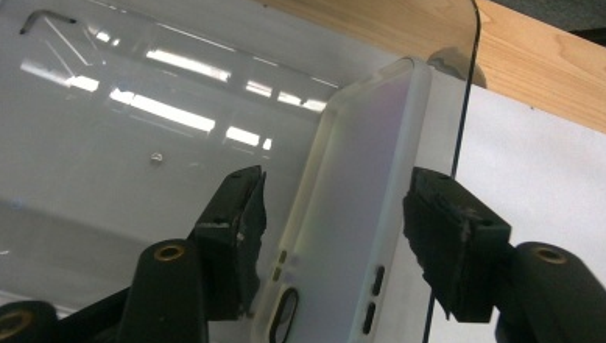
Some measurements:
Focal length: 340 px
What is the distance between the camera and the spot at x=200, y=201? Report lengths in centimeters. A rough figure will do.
The camera sees the spot at x=200, y=201 at a depth of 18 centimeters.

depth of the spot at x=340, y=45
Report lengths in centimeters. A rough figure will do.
The spot at x=340, y=45 lies at roughly 22 centimeters from the camera.

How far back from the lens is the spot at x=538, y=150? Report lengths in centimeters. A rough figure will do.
The estimated depth of the spot at x=538, y=150 from the camera is 24 centimeters.

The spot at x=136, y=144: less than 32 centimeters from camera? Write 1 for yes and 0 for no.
1

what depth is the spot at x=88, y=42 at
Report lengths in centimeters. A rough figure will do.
The distance from the camera to the spot at x=88, y=42 is 19 centimeters.

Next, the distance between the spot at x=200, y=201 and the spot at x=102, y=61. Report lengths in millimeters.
The actual distance between the spot at x=200, y=201 and the spot at x=102, y=61 is close to 97 millimeters.

